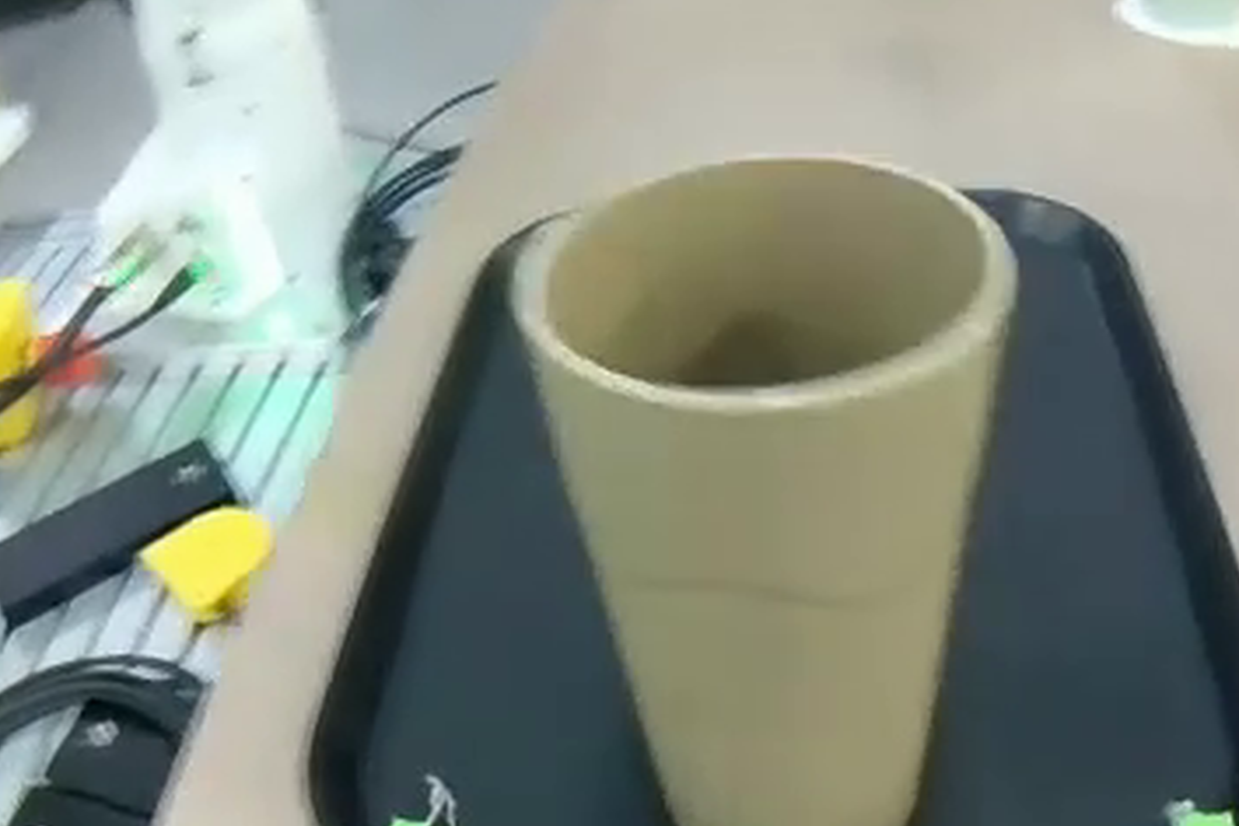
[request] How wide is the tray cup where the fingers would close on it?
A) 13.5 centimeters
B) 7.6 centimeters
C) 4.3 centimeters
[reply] B
